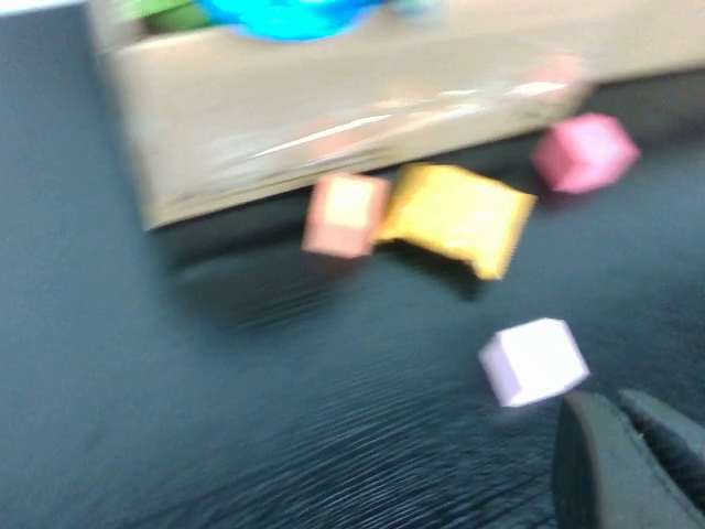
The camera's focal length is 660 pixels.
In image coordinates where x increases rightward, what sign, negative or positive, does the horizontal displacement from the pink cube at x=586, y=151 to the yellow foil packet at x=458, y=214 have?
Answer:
Negative
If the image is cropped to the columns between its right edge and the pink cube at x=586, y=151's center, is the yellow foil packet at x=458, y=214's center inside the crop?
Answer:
No
